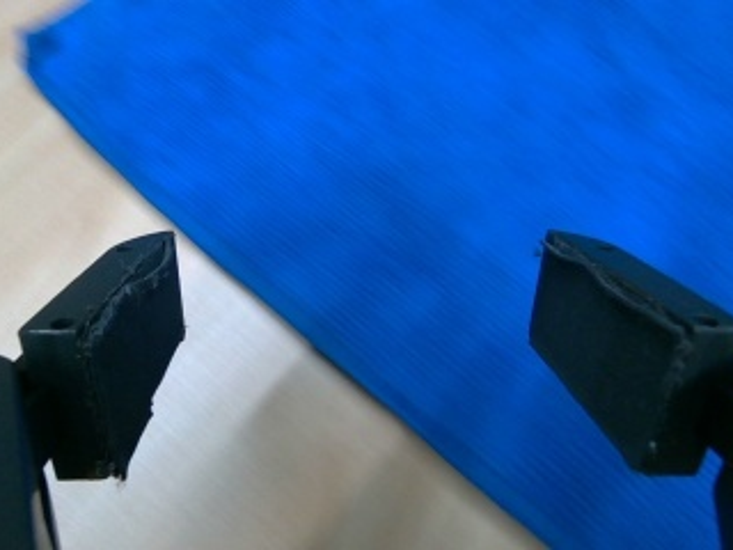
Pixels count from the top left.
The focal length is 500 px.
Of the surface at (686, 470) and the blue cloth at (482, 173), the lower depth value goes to the surface at (686, 470).
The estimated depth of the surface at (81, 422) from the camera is 67 mm.
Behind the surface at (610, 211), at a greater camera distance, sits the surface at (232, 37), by 31 mm.
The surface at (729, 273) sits 136 mm from the camera.
